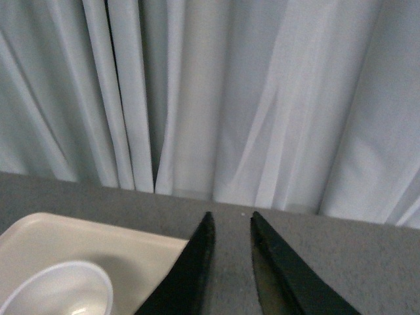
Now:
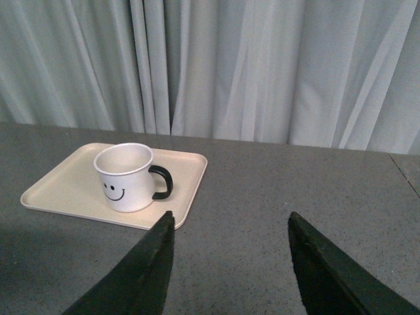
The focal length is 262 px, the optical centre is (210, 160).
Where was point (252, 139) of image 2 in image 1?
[270, 205]
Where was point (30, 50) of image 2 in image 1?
out of view
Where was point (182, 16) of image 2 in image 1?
[170, 32]
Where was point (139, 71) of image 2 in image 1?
[105, 109]
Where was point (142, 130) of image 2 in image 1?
[113, 184]
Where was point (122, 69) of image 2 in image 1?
[79, 105]
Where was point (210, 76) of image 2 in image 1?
[212, 120]
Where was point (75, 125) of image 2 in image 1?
[23, 171]
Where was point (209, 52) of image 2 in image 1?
[213, 87]
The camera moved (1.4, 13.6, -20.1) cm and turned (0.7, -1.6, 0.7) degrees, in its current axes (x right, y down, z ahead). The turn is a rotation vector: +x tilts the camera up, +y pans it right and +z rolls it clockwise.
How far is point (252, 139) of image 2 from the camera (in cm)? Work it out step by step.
Match in image 1: (270, 205)
Lens distortion: small
Corrected for the turn = (270, 205) rotated by (-0.7, 1.6, -0.7) degrees = (278, 208)
Shift in y = 208 - 139 = 69 px
Pixels from centre = 208 - 160 = 48 px
Depth = (focal length * move down - pixels from centre * move ahead) / shift = (262 * 13.6 - 48 * (-20.1)) / 69 = (3563.2 - (-964.8)) / 69 = 4528 / 69 = 65.6 cm
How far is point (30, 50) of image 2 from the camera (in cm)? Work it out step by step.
Match in image 1: out of view, so can't triangulate
Depth: about 62.6 cm
